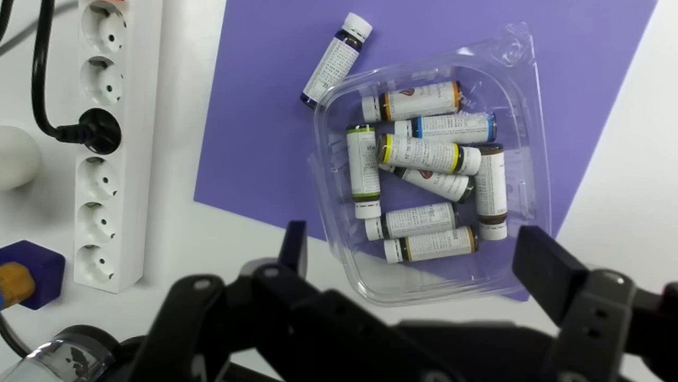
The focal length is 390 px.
The point at 456,172 has a depth from the camera of 31.1 centimeters.
Measured from the camera, the point at 600,272 is 11.9 centimeters away.
As far as I can tell, the point at 533,192 is 33.5 centimeters from the camera.
The scene depth at the point at 534,233 is 14.8 centimeters.
